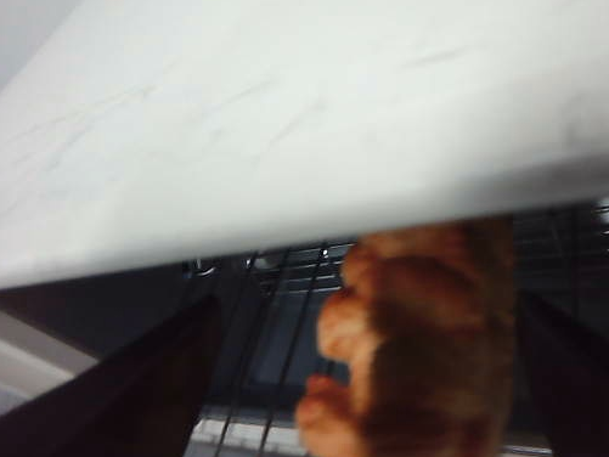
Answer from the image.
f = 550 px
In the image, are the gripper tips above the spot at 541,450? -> yes
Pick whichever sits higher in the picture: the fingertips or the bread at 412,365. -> the fingertips
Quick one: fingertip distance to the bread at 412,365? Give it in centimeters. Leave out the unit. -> 1.5
